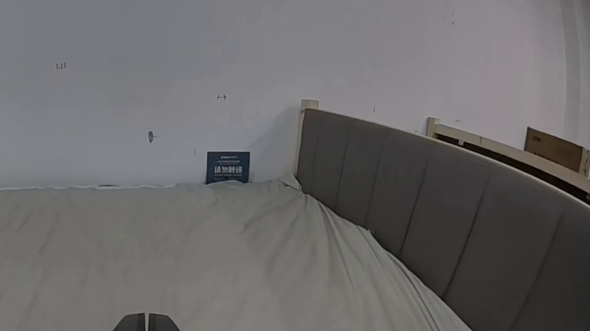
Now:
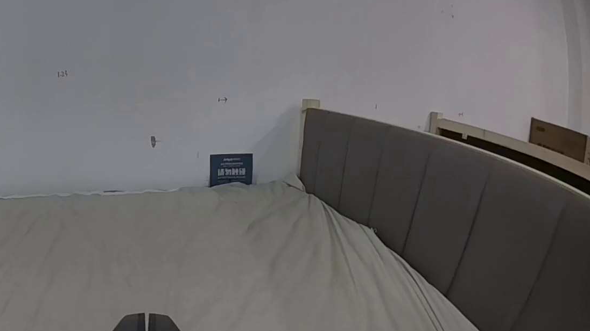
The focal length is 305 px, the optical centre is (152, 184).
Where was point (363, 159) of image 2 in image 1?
[362, 161]
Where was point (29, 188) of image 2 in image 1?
[24, 180]
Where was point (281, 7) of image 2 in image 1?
[284, 6]
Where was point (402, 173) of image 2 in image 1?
[401, 176]
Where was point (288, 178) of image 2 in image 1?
[284, 177]
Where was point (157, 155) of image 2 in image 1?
[154, 151]
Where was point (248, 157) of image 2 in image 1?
[245, 155]
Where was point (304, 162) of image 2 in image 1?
[302, 162]
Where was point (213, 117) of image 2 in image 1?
[212, 114]
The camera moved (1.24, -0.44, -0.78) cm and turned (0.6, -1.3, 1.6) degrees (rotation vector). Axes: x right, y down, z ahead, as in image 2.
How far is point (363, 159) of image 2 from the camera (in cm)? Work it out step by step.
In image 1: (362, 161)
Lens distortion: too large to triangulate
Estimated depth ≈ 68.9 cm
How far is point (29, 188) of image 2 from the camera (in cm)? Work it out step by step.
In image 1: (24, 180)
Lens distortion: too large to triangulate
Estimated depth ≈ 123.8 cm
